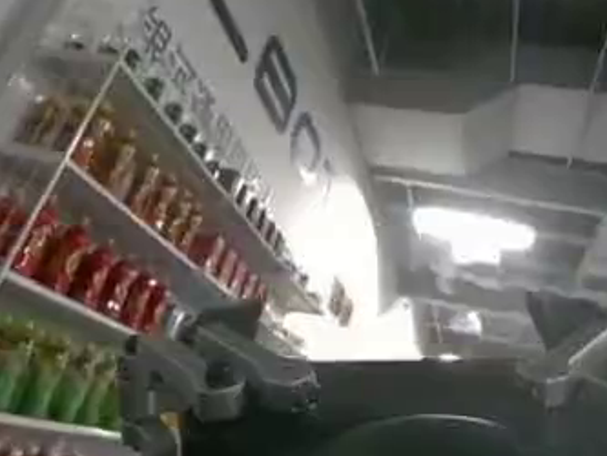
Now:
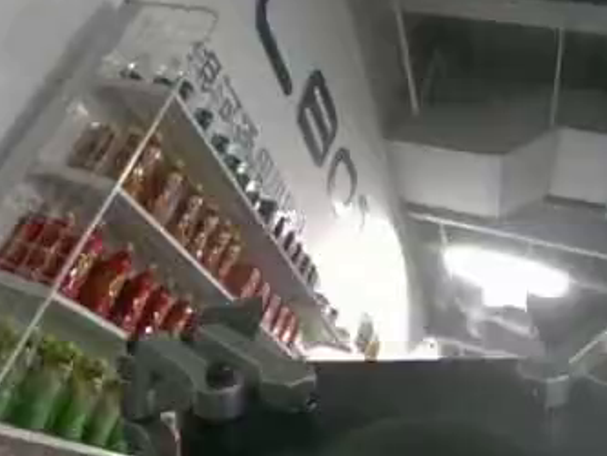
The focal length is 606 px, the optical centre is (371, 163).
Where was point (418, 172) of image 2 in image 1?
[382, 134]
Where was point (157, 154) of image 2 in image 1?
[106, 125]
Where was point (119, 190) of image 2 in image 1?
[69, 164]
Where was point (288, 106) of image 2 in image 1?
[245, 73]
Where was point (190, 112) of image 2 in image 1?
[139, 81]
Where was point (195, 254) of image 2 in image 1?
[155, 226]
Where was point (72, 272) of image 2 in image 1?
[24, 250]
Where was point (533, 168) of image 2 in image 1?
[495, 125]
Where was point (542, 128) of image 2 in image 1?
[502, 85]
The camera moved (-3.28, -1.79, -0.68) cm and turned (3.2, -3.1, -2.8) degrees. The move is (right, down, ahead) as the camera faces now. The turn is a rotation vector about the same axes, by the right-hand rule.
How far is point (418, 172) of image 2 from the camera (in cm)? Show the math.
Match in image 1: (382, 134)
Lens distortion: small
Corrected for the turn = (382, 134) rotated by (-3.2, 3.1, 2.8) degrees = (415, 169)
Disparity in x = 415 - 418 = -3 px, too small to triangulate
Depth ~ 563.3 cm
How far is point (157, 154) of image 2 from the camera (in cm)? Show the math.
Match in image 1: (106, 125)
Lens distortion: small
Corrected for the turn = (106, 125) rotated by (-3.2, 3.1, 2.8) degrees = (146, 148)
Disparity in x = 146 - 157 = -11 px
Pixels from centre = 146 - 371 = -225 px
Depth = (focal length * move right - pixels from centre * move ahead) / disparity = (606 * (-3.28) - (-225) * (-0.68)) / (-11) = (-1987.68 - 153) / (-11) = -2140.68 / (-11) = 194.6 cm
